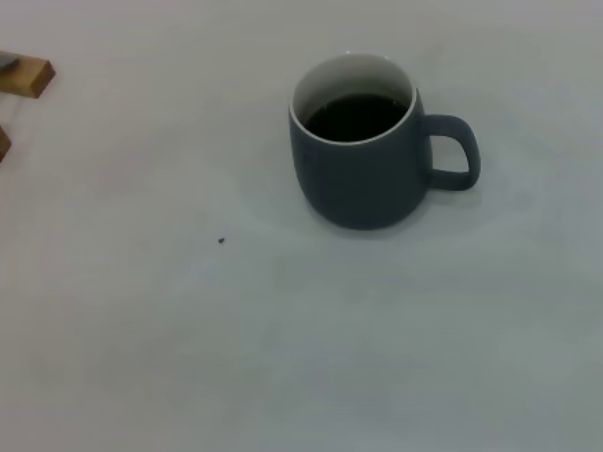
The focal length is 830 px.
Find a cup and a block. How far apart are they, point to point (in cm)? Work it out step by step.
Cup: at (366, 182), depth ≈ 54.4 cm
Block: at (26, 78), depth ≈ 66.3 cm
Difference across the image ≈ 29.1 cm
Depth difference = 66.3 − 54.4 = 11.9 cm
Distance = √(difference across the image² + depth difference²) = √(29.1² + 11.9²) = 31.4 cm
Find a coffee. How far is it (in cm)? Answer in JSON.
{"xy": [356, 117], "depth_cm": 57.5}
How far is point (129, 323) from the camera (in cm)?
56.5
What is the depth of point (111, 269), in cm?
58.7
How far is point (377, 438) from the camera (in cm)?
51.6
